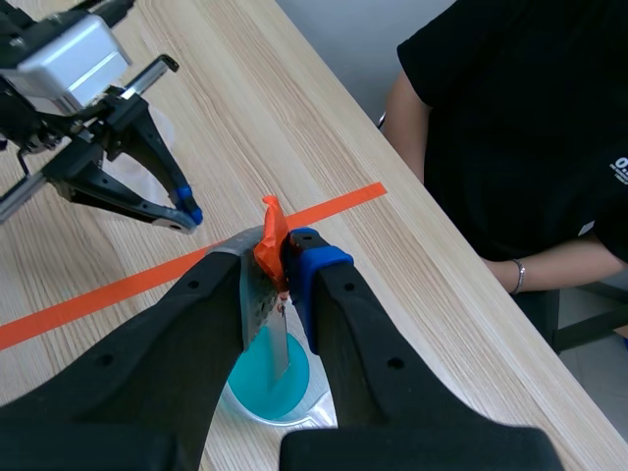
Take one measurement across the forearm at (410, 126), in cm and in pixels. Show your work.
True span ≈ 7.5 cm
Opposite edges: (386, 124), (427, 128)
Span in the image = √((427 − 386)² + (128 − 124)²) = 41 px
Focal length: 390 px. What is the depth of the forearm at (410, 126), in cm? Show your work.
Depth = focal length × true span / span in the image = 390 × 7.5 / 41 = 71.3 cm
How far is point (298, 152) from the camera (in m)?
0.513
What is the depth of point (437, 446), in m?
0.044
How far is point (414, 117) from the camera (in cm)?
69.6
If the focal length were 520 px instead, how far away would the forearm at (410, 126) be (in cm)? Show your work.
Depth = focal length × true span / span in the image = 520 × 7.5 / 41 = 95.1 cm
